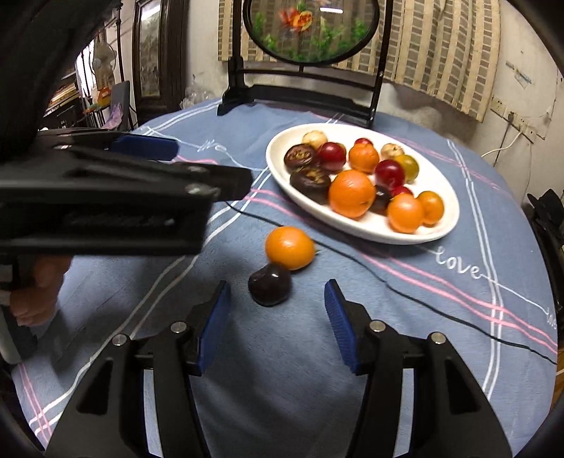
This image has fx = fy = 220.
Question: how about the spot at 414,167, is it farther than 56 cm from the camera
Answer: No

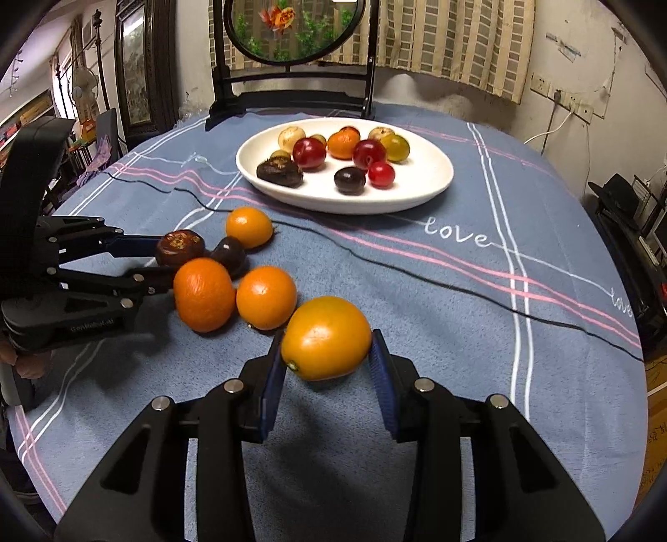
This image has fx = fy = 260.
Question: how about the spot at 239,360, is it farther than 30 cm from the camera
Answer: No

